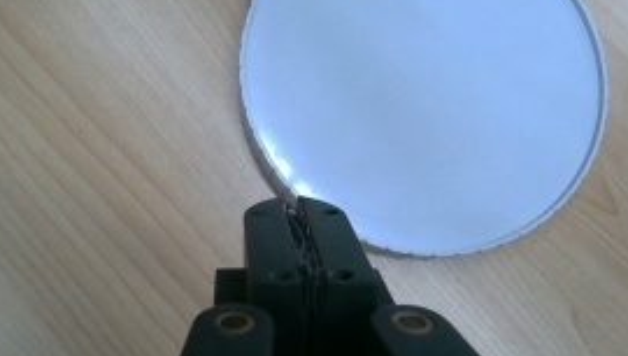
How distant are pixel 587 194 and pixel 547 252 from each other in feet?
0.12

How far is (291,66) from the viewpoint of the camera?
9.19 inches

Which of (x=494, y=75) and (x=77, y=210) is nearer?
(x=77, y=210)

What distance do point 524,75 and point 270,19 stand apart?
4.73 inches

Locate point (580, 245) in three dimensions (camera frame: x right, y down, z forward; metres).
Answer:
(0.122, 0.032, 0.249)

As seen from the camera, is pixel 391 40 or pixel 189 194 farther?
pixel 391 40

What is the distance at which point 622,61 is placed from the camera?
0.27 m

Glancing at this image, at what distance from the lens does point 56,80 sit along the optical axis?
22.6cm

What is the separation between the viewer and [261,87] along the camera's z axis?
0.749 ft

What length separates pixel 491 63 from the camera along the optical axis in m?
0.25

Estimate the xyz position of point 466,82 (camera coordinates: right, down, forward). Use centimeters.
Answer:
(6.9, -4.3, 24.6)

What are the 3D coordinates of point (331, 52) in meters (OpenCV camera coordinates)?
(0.007, -0.057, 0.239)

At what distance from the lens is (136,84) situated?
0.760 ft

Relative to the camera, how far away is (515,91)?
248 millimetres

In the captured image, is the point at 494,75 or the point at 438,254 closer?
the point at 438,254

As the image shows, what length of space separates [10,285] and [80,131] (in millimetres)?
75

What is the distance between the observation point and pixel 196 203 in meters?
0.22

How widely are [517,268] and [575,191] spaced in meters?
0.05

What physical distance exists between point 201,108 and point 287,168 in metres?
0.05

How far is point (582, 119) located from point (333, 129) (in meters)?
0.12

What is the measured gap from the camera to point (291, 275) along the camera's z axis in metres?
0.08
